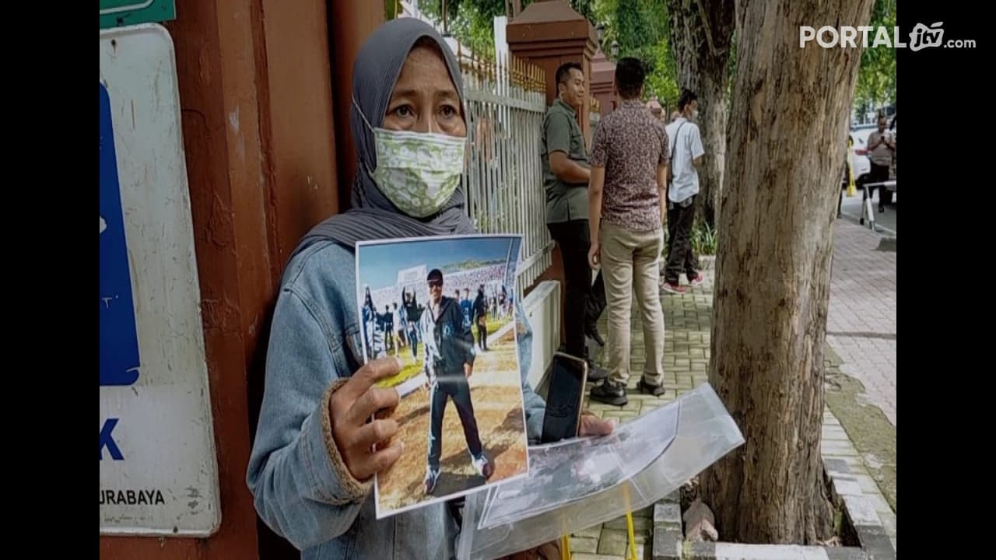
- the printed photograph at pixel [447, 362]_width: 0.6 feet
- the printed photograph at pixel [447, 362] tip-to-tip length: 0.9 feet
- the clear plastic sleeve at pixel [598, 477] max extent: 1.2 feet
